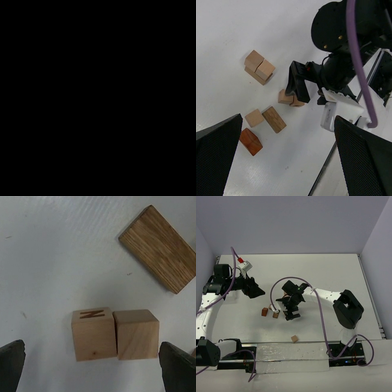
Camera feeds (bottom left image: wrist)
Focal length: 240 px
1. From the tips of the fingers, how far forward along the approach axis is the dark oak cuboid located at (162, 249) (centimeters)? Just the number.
6.0
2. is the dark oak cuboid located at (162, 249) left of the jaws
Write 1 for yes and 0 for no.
0
